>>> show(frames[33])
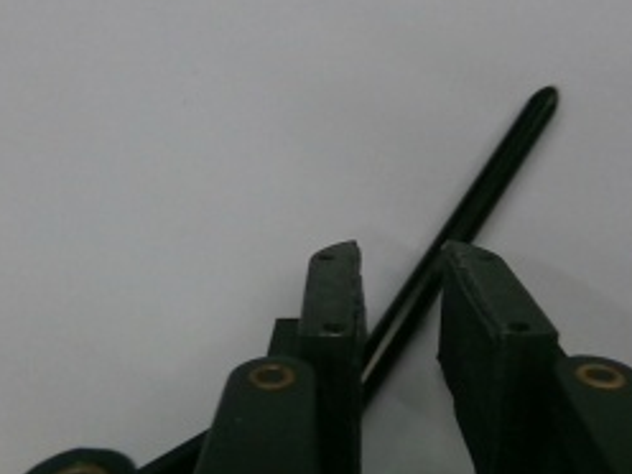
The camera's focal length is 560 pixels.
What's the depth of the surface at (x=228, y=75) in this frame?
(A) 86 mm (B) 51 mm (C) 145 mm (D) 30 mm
(C) 145 mm
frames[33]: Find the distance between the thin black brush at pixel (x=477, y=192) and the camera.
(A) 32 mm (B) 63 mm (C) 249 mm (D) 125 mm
(D) 125 mm
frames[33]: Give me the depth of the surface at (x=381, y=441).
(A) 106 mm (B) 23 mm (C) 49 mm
(A) 106 mm
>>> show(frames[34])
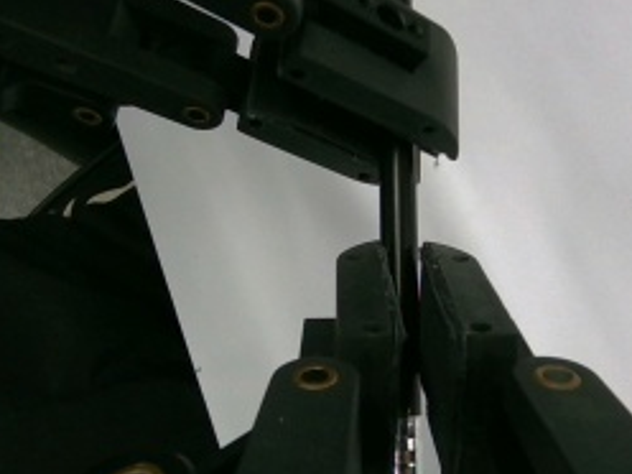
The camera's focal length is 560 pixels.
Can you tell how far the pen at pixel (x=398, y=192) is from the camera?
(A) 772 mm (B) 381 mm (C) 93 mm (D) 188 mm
(C) 93 mm
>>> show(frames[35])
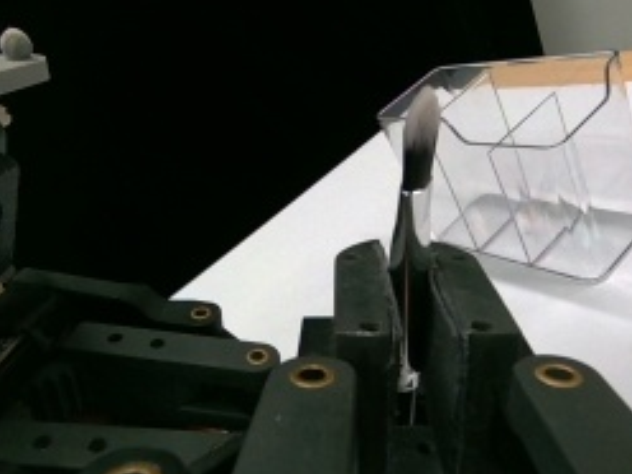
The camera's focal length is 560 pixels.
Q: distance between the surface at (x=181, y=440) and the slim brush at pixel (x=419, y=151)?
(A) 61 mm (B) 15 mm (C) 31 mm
(A) 61 mm
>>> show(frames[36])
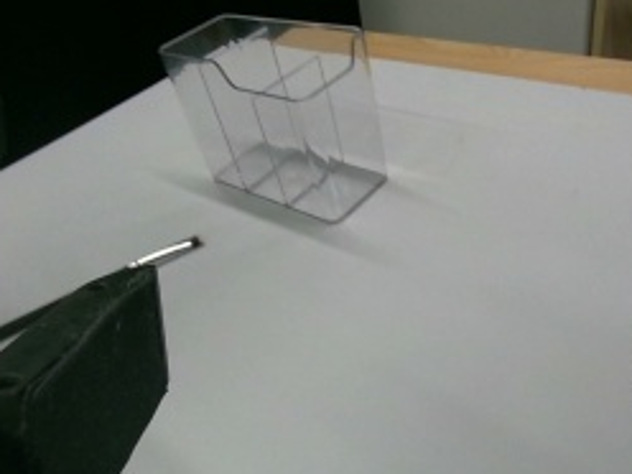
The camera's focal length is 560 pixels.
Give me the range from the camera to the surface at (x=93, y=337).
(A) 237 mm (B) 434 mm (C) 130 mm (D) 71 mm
(D) 71 mm
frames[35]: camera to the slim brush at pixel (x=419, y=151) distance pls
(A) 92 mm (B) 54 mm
(A) 92 mm
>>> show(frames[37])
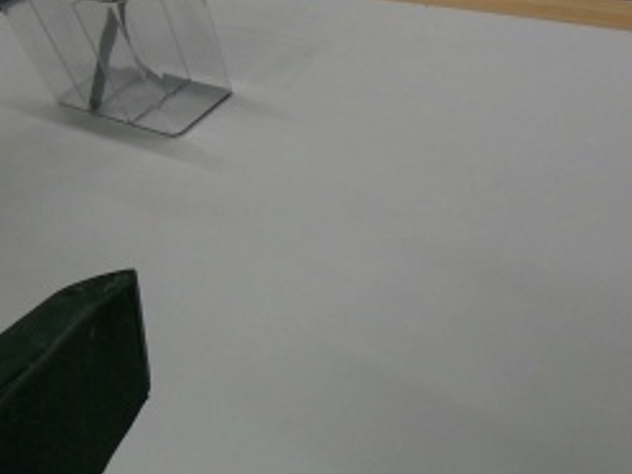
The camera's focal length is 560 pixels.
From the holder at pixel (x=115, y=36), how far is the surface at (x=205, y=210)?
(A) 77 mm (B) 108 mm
(B) 108 mm
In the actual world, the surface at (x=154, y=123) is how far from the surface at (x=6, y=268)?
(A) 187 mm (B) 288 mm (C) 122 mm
(C) 122 mm
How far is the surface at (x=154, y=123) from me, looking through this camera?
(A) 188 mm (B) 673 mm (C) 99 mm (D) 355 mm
(D) 355 mm
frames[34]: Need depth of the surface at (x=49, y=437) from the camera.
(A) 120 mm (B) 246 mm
(B) 246 mm
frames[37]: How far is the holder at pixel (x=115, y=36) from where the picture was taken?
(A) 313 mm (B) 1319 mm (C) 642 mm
(A) 313 mm
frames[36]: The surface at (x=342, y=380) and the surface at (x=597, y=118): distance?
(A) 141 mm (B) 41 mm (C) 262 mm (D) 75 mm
(C) 262 mm
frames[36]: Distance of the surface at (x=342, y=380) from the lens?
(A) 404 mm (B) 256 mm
(B) 256 mm
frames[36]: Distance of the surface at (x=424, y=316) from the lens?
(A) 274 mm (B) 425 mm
(A) 274 mm
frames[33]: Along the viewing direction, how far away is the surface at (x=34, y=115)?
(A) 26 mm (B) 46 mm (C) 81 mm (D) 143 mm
(D) 143 mm
